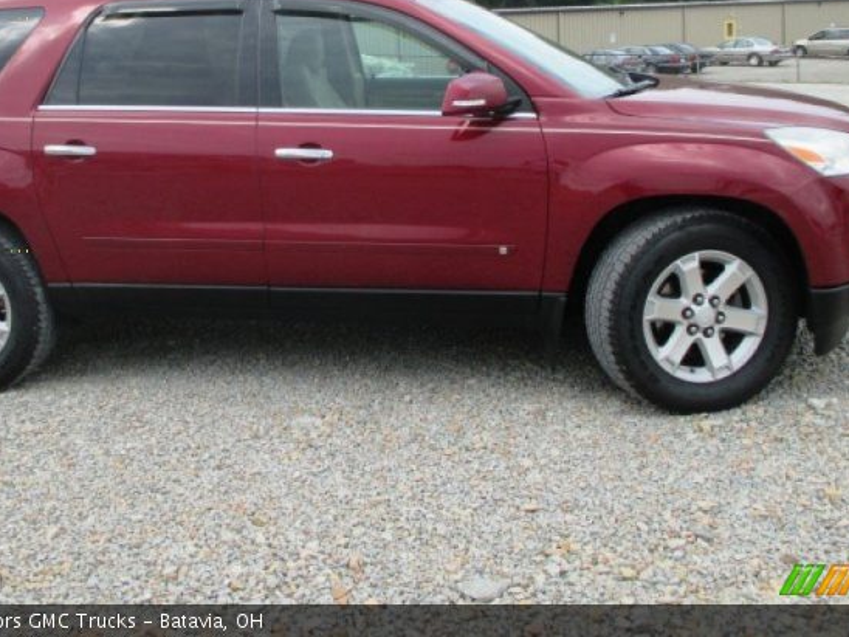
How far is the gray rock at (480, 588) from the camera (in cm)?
294.7
